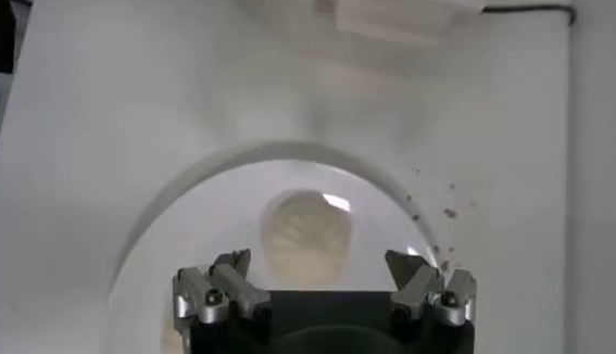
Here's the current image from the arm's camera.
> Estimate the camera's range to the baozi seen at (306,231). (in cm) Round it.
35
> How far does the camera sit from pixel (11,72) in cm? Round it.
77
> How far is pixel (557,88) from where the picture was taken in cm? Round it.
44
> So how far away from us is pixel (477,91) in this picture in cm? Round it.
42
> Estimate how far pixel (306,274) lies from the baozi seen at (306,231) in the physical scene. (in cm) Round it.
4
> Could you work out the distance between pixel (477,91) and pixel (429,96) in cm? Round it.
6
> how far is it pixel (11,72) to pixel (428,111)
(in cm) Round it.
88
